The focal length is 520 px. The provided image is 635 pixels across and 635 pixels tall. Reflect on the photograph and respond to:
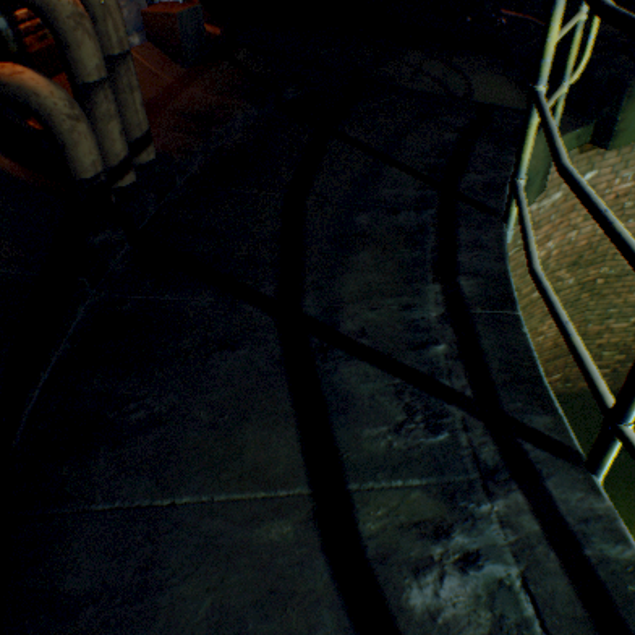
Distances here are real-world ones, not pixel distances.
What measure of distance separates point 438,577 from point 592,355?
708 cm

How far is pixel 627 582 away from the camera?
159 cm

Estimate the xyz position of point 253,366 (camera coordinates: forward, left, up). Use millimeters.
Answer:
(2149, 274, -192)

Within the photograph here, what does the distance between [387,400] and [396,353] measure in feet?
0.78

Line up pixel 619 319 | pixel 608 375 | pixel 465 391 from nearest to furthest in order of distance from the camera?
pixel 465 391 → pixel 619 319 → pixel 608 375

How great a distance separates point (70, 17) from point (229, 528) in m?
2.49

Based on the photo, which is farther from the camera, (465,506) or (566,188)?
(566,188)

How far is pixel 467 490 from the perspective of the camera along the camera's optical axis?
1772 millimetres

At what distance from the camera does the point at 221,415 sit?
6.51ft

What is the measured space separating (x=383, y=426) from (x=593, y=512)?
656mm

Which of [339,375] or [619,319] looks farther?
[619,319]

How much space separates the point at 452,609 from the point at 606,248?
5.95m

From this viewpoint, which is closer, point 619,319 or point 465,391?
point 465,391

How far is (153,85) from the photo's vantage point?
4023 millimetres

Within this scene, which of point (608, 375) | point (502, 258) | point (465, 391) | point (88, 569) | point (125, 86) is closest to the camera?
point (88, 569)

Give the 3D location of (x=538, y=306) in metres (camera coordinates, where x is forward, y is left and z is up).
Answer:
(6.63, -2.64, 0.18)

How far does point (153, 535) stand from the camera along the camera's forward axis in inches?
65.7

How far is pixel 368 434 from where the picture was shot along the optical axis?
6.29 ft

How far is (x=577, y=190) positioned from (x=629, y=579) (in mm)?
1118

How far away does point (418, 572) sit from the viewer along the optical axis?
1.60m

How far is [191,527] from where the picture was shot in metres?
1.69

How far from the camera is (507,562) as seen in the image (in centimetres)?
162

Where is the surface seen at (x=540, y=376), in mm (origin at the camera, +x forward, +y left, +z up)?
(2089, -824, -206)
